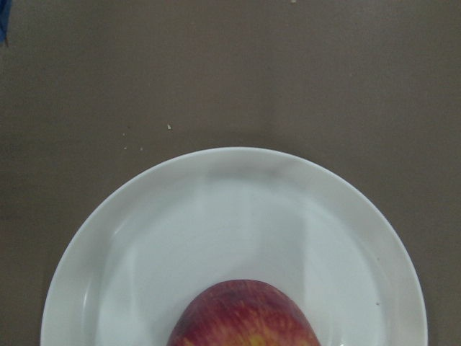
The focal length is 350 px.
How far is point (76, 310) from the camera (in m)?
0.185
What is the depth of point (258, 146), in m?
0.205
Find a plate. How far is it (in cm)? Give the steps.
Location: (145, 246)
Edge pixels: (68, 246), (404, 246)
Size in the image = 404 - 68 = 336 px
True size ≈ 17.9 cm
Distance from the camera = focal length × true size / size in the image = 350 × 17.9 / 336 = 18.6 cm
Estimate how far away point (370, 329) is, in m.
0.195
